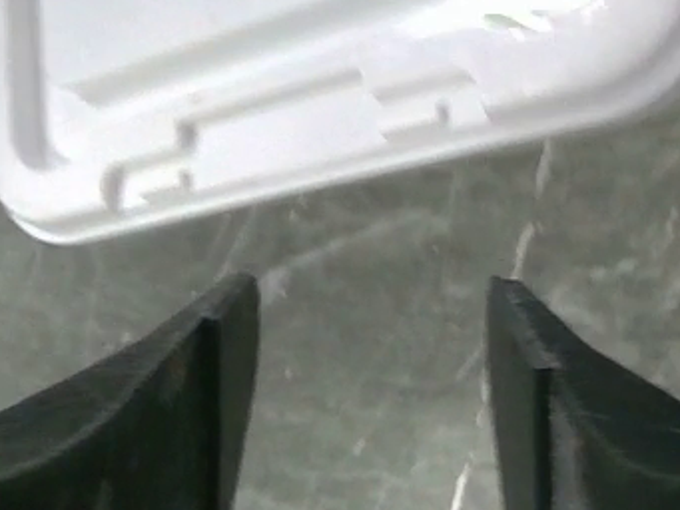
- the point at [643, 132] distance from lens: 31.7 cm.
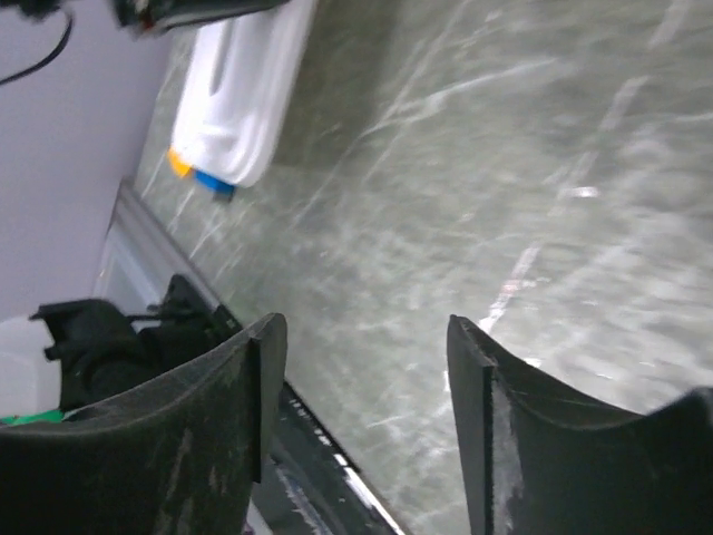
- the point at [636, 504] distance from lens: 4.4 cm.
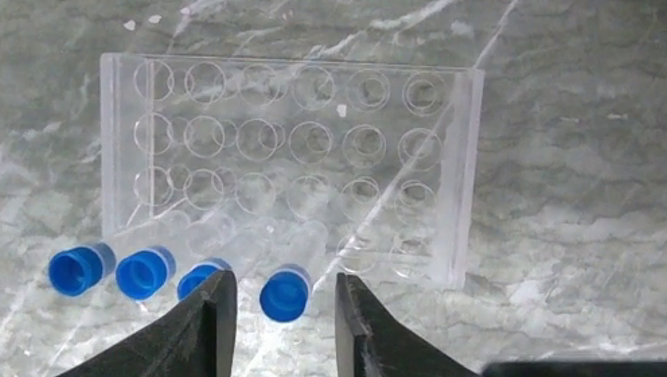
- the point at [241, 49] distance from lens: 23.3 cm.
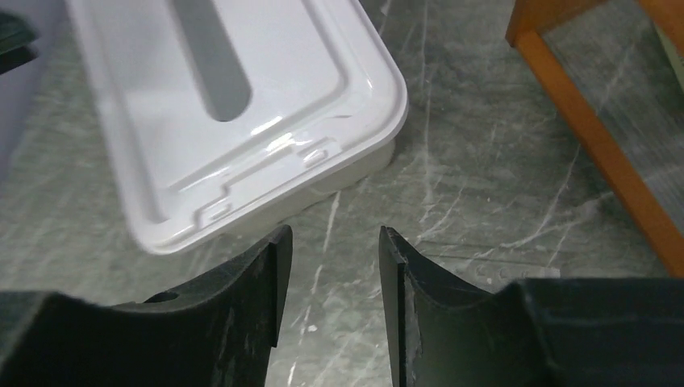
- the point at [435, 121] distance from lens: 35.8 cm.
